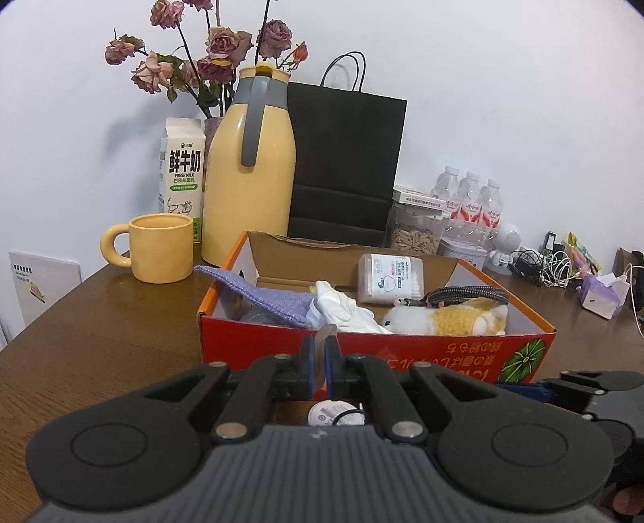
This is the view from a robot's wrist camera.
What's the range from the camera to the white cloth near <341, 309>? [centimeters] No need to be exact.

24

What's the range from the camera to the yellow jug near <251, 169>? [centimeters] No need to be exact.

39

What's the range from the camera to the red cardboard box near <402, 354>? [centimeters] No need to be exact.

21

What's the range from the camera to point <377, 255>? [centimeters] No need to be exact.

39

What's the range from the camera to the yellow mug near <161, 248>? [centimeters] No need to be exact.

35

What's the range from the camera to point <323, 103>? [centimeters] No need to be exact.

51

